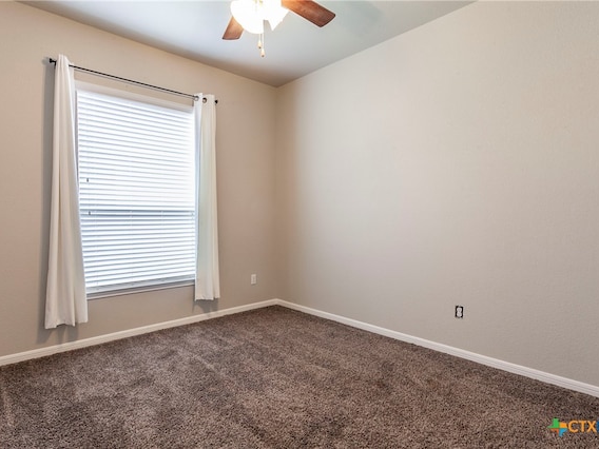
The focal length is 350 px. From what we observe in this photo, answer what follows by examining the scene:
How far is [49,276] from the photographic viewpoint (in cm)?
273

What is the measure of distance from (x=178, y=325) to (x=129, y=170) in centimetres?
161

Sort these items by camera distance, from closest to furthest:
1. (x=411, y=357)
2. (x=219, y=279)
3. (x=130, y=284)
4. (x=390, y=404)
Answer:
(x=390, y=404) → (x=411, y=357) → (x=130, y=284) → (x=219, y=279)

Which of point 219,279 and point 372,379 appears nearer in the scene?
point 372,379

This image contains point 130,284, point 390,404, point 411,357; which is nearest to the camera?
point 390,404

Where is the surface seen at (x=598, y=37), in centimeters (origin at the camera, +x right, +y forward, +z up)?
(182, 212, 114)

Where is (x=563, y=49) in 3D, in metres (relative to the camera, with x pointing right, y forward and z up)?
(1.71, 2.25, 1.13)

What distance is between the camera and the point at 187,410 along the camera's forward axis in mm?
2037

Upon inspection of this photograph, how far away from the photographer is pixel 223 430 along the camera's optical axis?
184cm

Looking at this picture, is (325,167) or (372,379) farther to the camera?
(325,167)

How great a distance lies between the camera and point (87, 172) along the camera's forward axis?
3033 millimetres

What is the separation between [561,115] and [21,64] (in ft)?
12.8

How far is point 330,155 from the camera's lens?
12.4 ft

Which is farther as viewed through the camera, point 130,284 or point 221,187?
point 221,187

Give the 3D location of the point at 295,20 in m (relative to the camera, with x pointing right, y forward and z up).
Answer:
(-0.03, 2.85, 1.66)

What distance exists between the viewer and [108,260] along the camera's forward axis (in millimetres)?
3145

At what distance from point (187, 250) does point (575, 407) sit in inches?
132

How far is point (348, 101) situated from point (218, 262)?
7.24 ft

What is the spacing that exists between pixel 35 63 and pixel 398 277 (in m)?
3.48

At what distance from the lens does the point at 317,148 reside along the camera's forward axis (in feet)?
12.8

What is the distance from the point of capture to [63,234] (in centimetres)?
279

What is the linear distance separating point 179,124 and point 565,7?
3261mm

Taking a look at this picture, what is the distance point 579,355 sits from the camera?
2223mm
